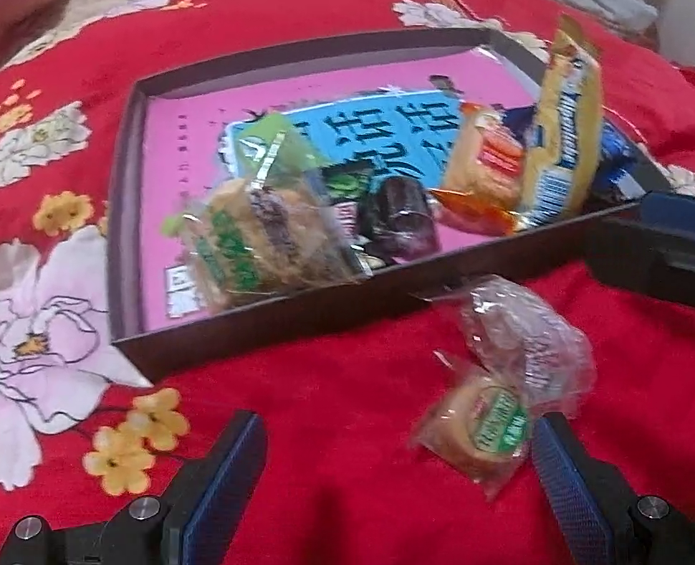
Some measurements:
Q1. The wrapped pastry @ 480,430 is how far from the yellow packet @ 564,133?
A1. 5 inches.

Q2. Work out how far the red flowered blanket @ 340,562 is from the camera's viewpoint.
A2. 5 inches.

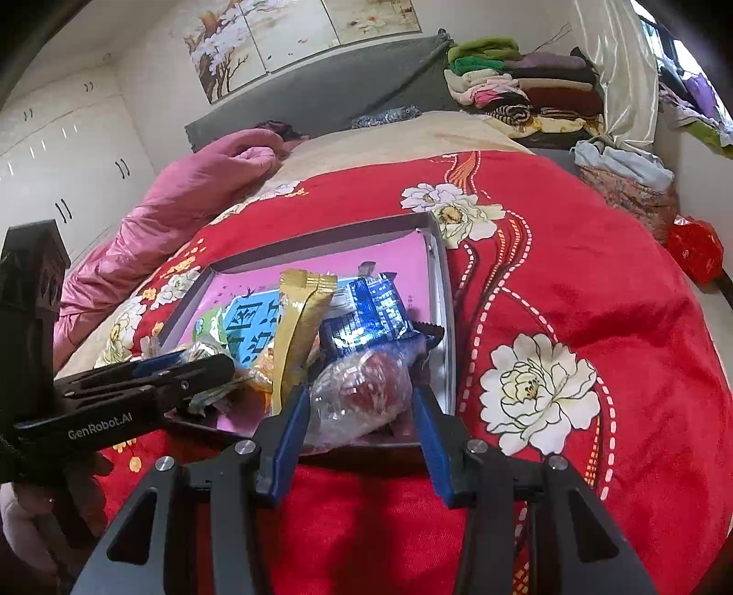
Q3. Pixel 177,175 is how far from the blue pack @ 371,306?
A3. 33 inches.

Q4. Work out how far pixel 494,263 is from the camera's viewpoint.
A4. 8 inches.

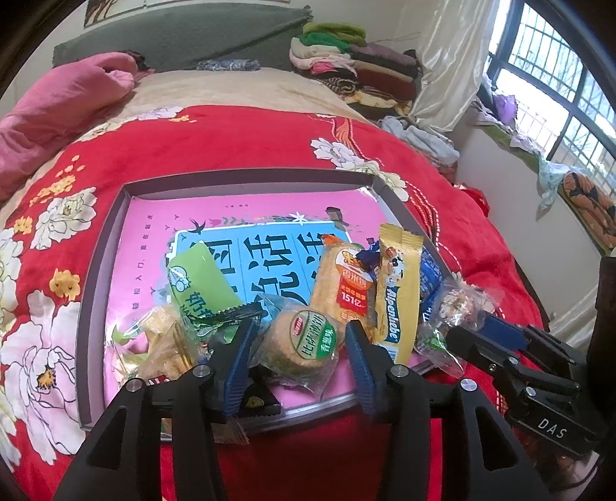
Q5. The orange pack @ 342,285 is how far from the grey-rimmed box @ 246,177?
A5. 6 inches.

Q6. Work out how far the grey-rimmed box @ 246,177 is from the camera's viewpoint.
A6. 9 inches.

